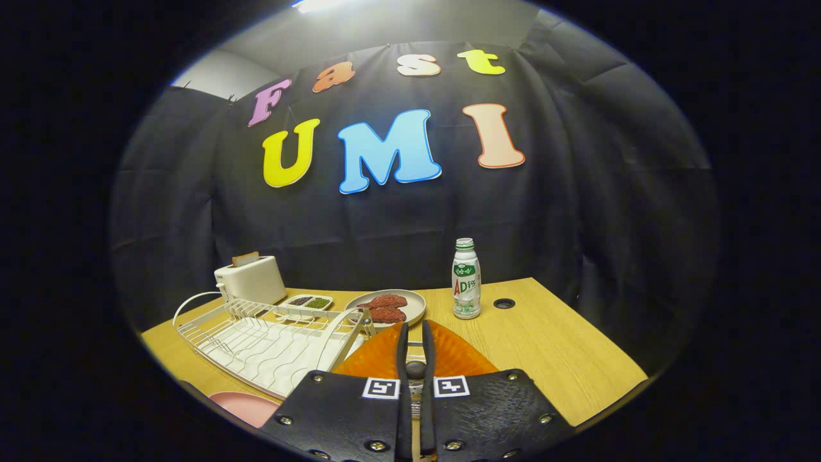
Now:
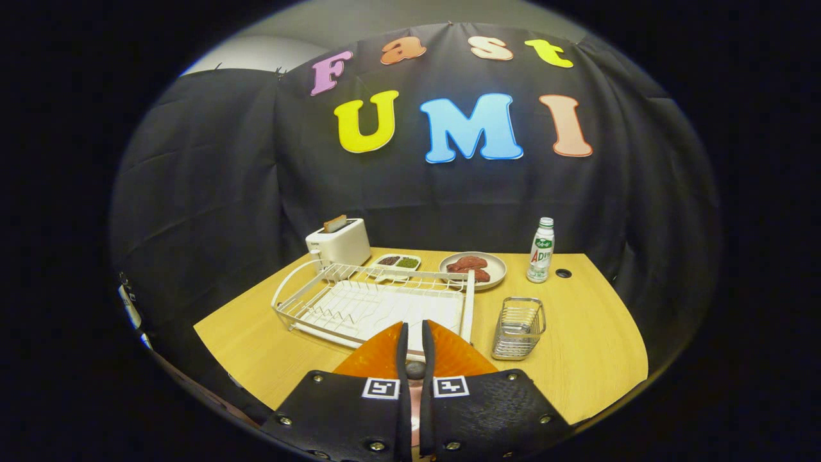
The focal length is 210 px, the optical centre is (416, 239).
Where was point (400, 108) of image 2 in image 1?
[319, 136]
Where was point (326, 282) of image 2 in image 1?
[231, 317]
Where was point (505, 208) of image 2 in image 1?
[426, 236]
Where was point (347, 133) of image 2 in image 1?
[270, 166]
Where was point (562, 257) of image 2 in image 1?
[504, 285]
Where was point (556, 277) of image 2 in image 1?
[494, 309]
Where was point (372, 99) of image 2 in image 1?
[296, 129]
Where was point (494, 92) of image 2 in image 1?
[412, 109]
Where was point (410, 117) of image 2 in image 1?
[327, 145]
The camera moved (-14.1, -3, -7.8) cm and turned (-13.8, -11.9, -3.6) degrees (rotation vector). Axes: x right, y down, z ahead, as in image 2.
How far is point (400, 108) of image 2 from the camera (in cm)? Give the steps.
Match in image 1: (319, 136)
Lens distortion: too large to triangulate
Depth ~ 63.2 cm
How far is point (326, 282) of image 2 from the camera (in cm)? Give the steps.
Match in image 1: (231, 317)
Lens distortion: too large to triangulate
Depth ~ 60.1 cm
